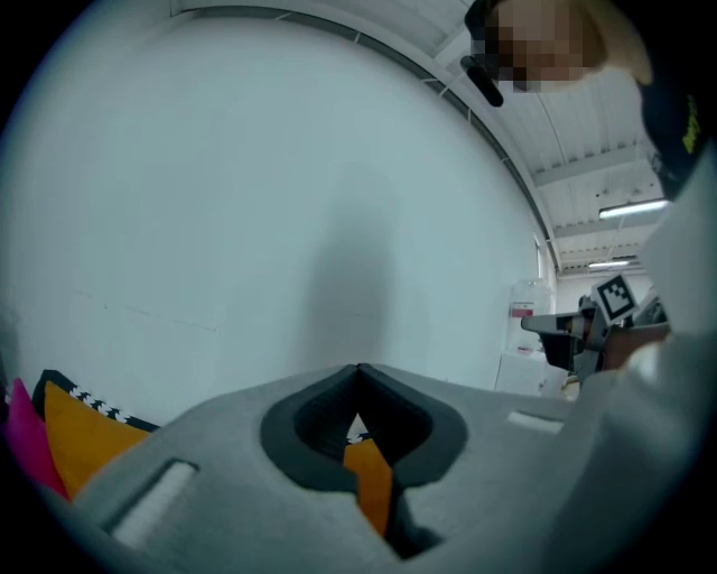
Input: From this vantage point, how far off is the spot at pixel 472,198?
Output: Roughly 76.2 centimeters.
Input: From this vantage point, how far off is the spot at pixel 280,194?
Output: Roughly 36.3 centimeters.
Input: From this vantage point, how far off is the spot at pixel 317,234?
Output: Roughly 40.0 centimeters.
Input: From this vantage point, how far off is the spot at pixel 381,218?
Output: Roughly 48.5 centimeters.
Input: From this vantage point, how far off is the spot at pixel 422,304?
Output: Roughly 53.9 centimeters.
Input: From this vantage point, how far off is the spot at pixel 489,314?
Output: Roughly 76.7 centimeters.
